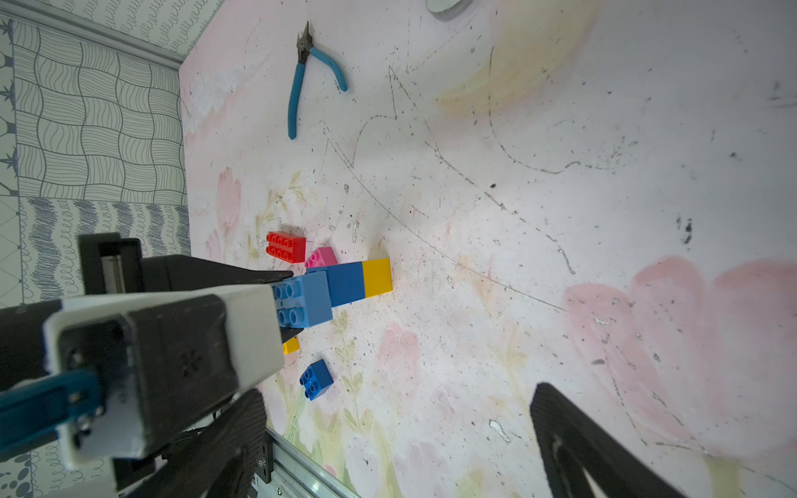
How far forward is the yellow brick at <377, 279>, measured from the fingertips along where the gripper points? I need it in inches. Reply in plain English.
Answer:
The approach-axis offset between the TCP and the yellow brick at <377, 279> is 6.1 in.
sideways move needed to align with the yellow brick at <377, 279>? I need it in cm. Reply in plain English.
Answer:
The left/right gap between the gripper fingers and the yellow brick at <377, 279> measures 1.7 cm to the left.
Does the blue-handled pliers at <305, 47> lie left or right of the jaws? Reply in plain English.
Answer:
To grasp the blue-handled pliers at <305, 47>, the jaws have to slide left.
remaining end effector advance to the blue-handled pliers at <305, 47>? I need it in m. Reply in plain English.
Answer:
In the pointing direction, the distance still to close between the jaws and the blue-handled pliers at <305, 47> is 0.340 m.
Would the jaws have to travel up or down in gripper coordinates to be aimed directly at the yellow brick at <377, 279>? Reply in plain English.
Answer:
For pointing at the yellow brick at <377, 279>, the required vertical shift in the end effector's frame is down.
